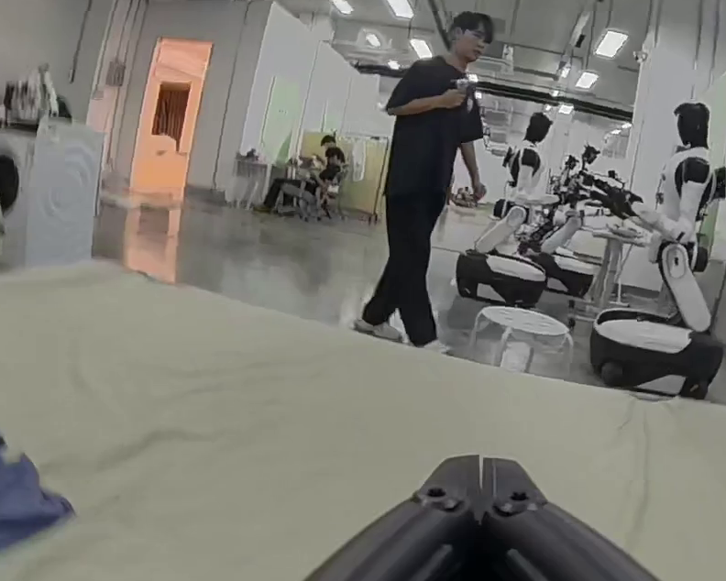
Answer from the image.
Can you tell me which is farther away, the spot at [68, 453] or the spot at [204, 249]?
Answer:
The spot at [204, 249] is the farther one.
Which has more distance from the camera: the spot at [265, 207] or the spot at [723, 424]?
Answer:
the spot at [265, 207]
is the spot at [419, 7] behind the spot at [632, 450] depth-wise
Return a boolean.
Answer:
True
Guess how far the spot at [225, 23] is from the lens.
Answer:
23.6 feet or so.
